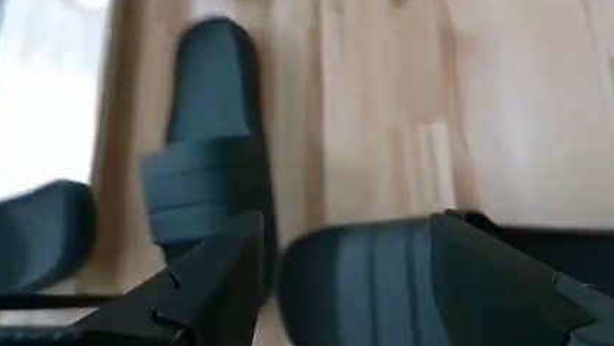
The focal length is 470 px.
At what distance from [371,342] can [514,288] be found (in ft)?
0.651

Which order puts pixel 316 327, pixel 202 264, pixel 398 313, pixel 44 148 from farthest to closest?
pixel 44 148 → pixel 316 327 → pixel 398 313 → pixel 202 264

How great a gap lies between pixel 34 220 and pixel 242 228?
35.4 cm

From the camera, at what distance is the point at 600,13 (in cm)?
27.5

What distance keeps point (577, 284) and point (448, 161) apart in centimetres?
23.7

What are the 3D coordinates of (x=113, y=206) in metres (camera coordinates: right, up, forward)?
(-0.182, -0.031, 0.444)

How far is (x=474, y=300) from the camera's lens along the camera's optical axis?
0.083 metres

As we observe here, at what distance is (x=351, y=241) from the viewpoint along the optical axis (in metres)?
0.275

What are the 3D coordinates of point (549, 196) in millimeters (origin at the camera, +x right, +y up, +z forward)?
(140, -13, 269)

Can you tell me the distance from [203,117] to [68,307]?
185mm

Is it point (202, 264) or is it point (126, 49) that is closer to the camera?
point (202, 264)

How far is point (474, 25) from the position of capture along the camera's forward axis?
31.2 cm

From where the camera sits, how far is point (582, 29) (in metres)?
0.278

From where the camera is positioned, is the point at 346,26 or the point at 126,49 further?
the point at 126,49

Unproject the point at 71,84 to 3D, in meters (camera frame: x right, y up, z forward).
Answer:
(-0.225, 0.085, 0.445)

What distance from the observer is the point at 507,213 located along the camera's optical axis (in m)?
0.279

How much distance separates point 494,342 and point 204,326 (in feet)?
0.154

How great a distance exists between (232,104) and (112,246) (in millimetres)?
184

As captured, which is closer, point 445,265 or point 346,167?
point 445,265

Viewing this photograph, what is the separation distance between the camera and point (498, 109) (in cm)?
29.3

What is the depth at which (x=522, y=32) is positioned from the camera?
11.63 inches

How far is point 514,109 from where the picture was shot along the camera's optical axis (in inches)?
11.34

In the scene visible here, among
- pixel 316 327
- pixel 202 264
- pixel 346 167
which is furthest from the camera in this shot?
pixel 346 167
